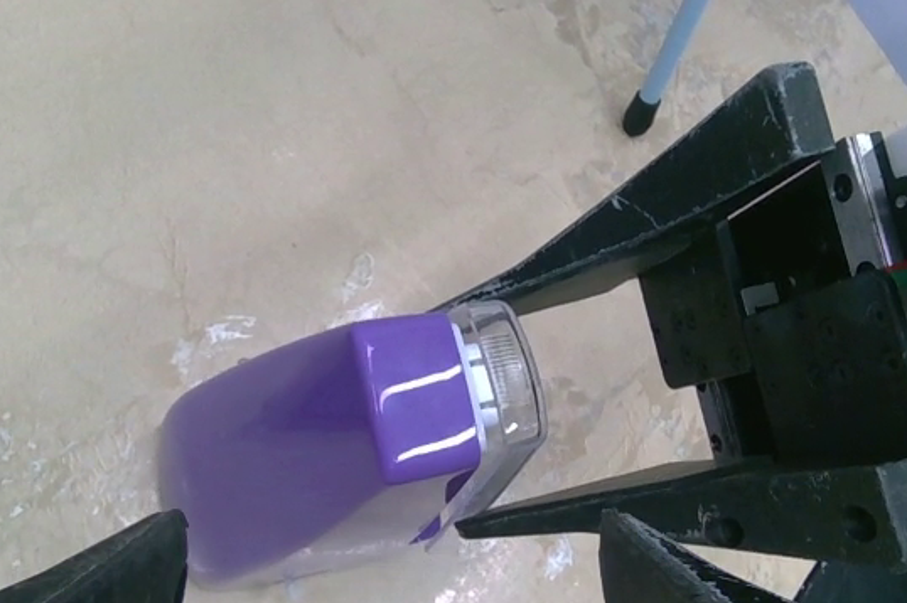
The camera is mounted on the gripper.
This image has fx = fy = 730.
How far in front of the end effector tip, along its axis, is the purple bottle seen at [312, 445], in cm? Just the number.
3.1

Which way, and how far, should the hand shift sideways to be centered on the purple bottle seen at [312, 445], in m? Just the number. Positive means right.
-0.020

